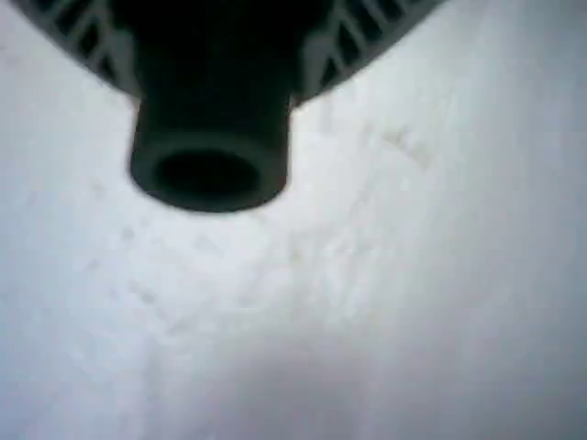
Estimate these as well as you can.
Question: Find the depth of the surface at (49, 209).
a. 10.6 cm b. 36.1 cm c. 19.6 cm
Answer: c

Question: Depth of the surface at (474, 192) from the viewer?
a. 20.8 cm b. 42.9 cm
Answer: a

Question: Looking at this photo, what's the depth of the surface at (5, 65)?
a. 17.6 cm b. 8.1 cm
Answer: a

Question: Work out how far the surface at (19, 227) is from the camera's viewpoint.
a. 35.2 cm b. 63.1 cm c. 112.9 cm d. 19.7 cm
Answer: d

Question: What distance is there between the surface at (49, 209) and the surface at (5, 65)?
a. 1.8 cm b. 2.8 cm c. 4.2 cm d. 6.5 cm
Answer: d

